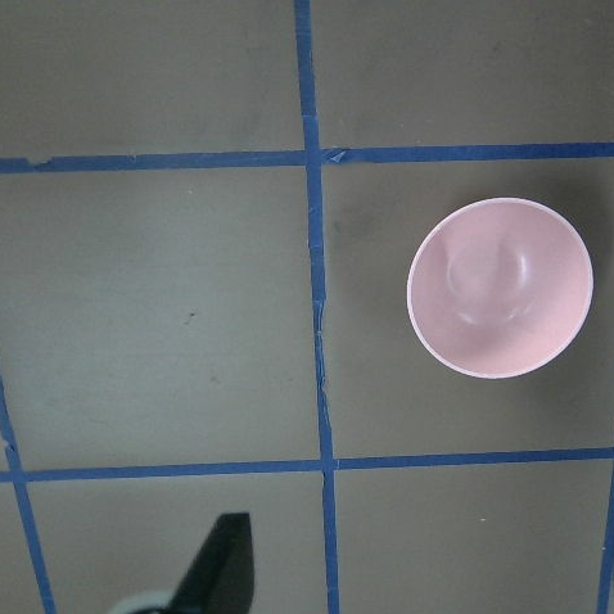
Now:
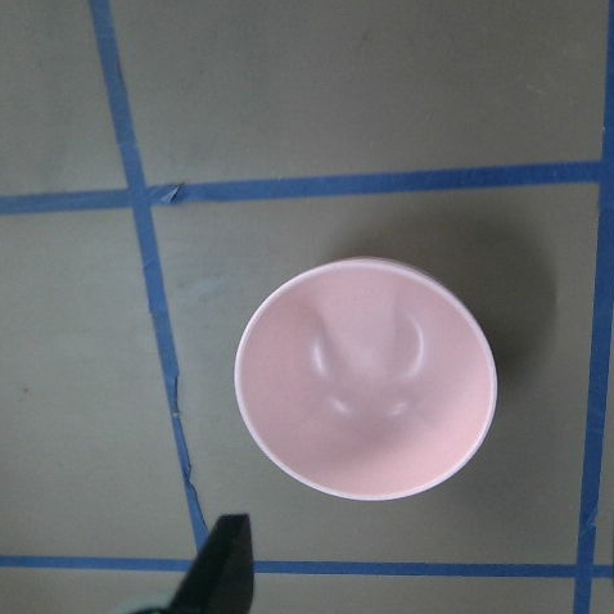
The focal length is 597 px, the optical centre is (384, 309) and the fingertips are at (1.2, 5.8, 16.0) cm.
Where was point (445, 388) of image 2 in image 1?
[540, 303]
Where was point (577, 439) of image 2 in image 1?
out of view
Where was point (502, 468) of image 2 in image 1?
[567, 370]
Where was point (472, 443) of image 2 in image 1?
[567, 337]
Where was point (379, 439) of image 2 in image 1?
[489, 341]
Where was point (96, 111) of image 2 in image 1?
[288, 90]
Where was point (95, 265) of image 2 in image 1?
[269, 209]
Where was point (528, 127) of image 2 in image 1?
[602, 116]
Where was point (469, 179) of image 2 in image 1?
[559, 151]
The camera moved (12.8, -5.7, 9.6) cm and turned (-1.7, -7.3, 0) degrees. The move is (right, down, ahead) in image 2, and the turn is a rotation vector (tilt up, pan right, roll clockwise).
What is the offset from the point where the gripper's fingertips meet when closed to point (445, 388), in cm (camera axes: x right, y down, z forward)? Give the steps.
Same point in image 1: (540, 303)
Lens distortion: small
With the camera's turn undone = (540, 303) rotated by (1.7, 7.3, 0) degrees = (625, 285)
Shift in x = 625 - 445 = 180 px
Pixels from centre = 625 - 384 = 241 px
Depth = (focal length * move right - pixels from centre * move ahead) / shift = (597 * 12.8 - 241 * 9.6) / 180 = (7641.6 - 2313.6) / 180 = 5328 / 180 = 29.6 cm
Right of the camera = (x - centre x) * depth / focal length = (445 - 384) * 29.6 / 597 = 3.0 cm
Down from the camera = (y - centre y) * depth / focal length = (388 - 309) * 29.6 / 597 = 3.9 cm
Offset = (right, down, depth) - fingertips = (3.0, 3.9, 29.6) - (1.2, 5.8, 16.0) = (1.8, -1.9, 13.6) cm
Would closing now pinch that exact spot? no
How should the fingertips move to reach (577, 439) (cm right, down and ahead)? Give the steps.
Same point in image 1: out of view, so can't triangulate
Estimated depth: about 33.0 cm
Right of the camera = (x - centre x) * depth / focal length = (577 - 384) * 33.0 / 597 = 10.7 cm
Down from the camera = (y - centre y) * depth / focal length = (439 - 309) * 33.0 / 597 = 7.2 cm
Offset = (right, down, depth) - fingertips = (10.7, 7.2, 33.0) - (1.2, 5.8, 16.0) = (9.5, 1.4, 17.0) cm
Would closing now pinch that exact spot? no
